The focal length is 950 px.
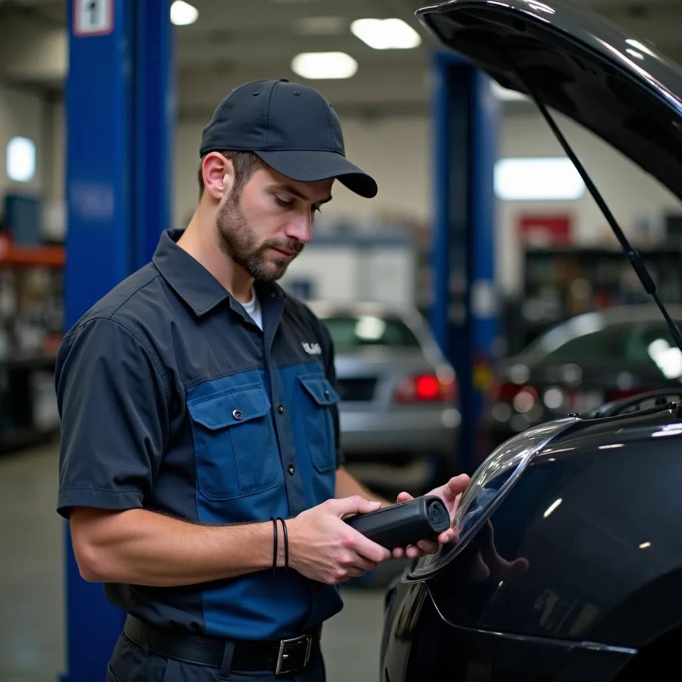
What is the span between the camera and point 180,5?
1078 cm

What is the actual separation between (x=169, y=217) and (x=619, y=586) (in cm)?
209

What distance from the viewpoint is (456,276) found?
7867 millimetres

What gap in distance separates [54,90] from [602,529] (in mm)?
16283

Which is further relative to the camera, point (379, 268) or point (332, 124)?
point (379, 268)

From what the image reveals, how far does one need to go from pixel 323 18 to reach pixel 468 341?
219 inches

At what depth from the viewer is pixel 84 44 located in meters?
2.79

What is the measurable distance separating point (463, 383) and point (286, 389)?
6.28 metres

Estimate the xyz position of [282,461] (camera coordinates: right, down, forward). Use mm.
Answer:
(-108, 221, 1739)

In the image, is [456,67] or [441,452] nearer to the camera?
[441,452]

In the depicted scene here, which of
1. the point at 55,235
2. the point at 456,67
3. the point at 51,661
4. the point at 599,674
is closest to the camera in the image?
the point at 599,674

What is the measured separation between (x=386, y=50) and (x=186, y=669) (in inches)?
522

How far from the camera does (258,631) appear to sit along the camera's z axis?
1.63m

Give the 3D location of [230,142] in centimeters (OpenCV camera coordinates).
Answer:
(-20, -35, 169)

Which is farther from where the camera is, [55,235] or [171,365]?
[55,235]

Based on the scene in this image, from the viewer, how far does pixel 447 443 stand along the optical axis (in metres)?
6.35

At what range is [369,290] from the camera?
47.0ft

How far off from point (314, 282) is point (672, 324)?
1270cm

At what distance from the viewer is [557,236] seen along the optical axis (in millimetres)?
17250

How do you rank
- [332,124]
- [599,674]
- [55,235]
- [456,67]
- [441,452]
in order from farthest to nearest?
[55,235]
[456,67]
[441,452]
[332,124]
[599,674]

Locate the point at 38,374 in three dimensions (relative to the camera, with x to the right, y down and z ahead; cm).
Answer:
(-332, 37, 1040)

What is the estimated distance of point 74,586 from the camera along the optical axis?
2.90m

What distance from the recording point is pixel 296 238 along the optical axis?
1703mm
